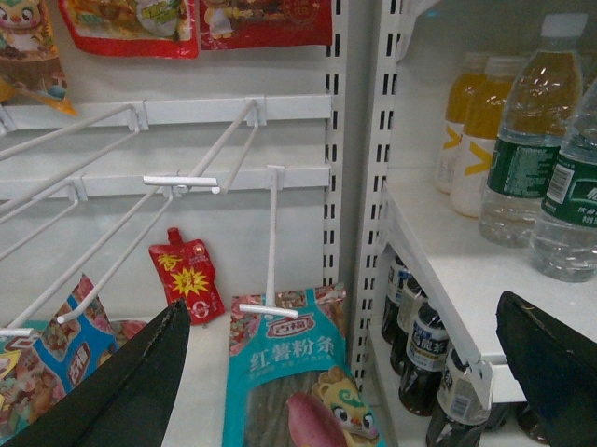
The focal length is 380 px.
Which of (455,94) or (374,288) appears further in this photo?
(374,288)

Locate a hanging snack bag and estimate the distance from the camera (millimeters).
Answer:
[294, 377], 500 millimeters

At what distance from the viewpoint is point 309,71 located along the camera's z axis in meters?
0.494

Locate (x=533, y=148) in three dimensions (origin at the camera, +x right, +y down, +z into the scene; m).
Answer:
(0.213, -0.081, 0.355)

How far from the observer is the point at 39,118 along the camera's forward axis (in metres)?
0.464

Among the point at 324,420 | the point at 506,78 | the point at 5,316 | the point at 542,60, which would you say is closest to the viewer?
the point at 542,60

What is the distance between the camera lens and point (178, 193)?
52.5cm

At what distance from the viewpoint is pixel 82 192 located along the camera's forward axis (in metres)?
0.513

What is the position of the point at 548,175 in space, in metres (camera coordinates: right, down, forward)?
(0.232, -0.056, 0.363)

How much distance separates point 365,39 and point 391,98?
0.085 m

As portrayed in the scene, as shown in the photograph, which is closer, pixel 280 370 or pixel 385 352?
pixel 280 370

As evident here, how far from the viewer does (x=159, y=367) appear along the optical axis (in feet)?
0.265

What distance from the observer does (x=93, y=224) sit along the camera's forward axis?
0.566 metres

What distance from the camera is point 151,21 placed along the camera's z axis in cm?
40.9

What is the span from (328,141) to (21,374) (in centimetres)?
44.1

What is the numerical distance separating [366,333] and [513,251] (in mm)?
394

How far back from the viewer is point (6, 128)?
0.469 meters

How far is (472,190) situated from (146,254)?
492 millimetres
